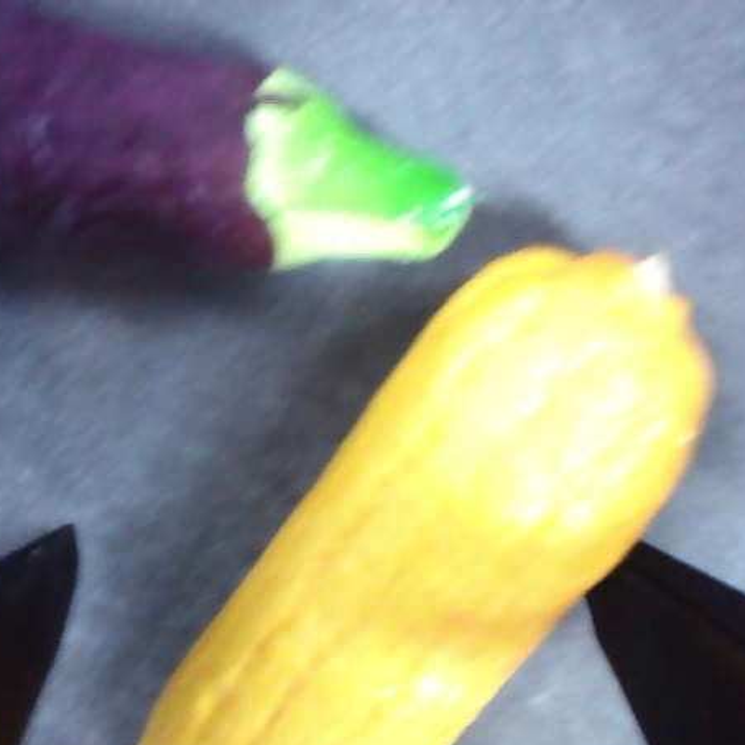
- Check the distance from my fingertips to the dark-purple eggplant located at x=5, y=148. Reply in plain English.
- Distance from the fingertips to the dark-purple eggplant located at x=5, y=148: 8.1 cm.
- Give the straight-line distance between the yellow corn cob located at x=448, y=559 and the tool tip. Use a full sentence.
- From the end effector fingertips to the yellow corn cob located at x=448, y=559 it is 3.7 cm.
